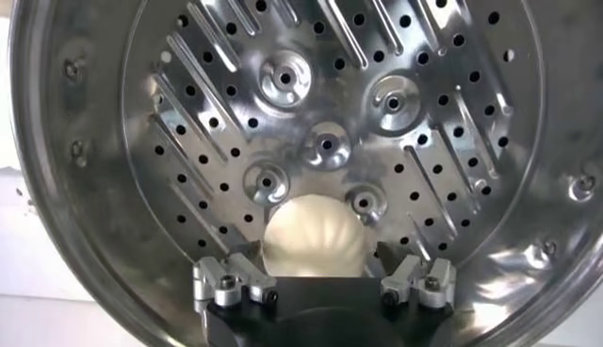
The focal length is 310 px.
Is the perforated tray @ [325, 146] nearer than 0.47 m to the camera or not?
yep
Which is further off, the point at [64, 75] or the point at [155, 233]?
point at [155, 233]
How far away from the viewer does the baozi @ [313, 236] sit? Give it in meters. Digits only.
0.227
camera to the point at [523, 278] distance pls
Give it in meters. Digits only.
0.185
What's the camera depth reading for the point at [351, 46]? Give it in meters. Digits only.
0.192
